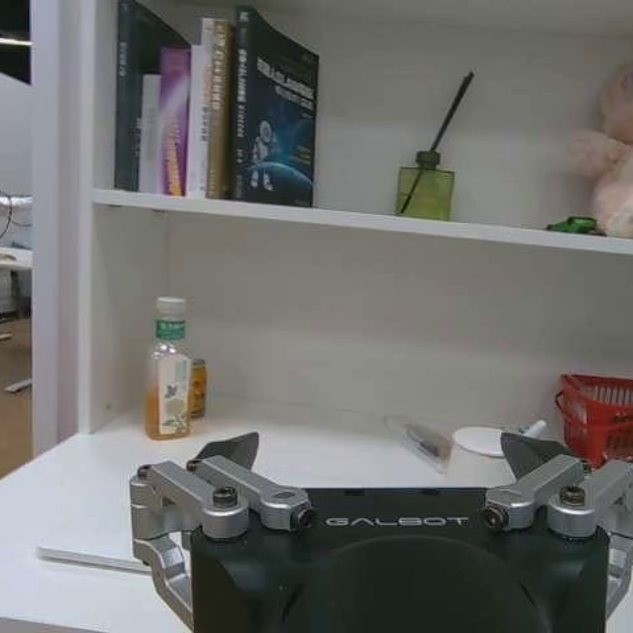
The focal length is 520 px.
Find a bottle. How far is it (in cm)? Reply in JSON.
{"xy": [169, 369], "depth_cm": 70.3}
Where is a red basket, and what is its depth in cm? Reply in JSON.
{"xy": [613, 416], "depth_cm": 71.5}
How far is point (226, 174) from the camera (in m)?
0.692
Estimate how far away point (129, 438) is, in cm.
71.5
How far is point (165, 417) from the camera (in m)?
0.713
